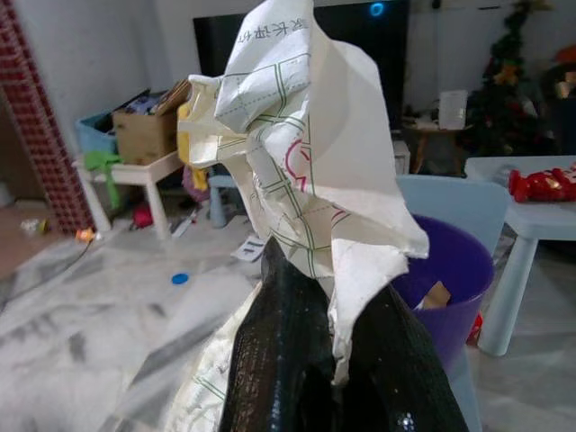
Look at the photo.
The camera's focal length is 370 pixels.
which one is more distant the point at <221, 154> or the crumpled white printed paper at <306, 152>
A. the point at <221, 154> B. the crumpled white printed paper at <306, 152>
A. the point at <221, 154>
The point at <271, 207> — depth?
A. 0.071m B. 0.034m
A. 0.071m
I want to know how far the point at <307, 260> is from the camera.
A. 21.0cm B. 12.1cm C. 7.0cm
C. 7.0cm
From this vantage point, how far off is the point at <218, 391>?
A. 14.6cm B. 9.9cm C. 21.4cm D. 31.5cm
B. 9.9cm
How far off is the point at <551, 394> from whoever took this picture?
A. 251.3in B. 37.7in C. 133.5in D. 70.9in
B. 37.7in
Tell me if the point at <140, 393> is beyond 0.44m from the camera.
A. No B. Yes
B. Yes
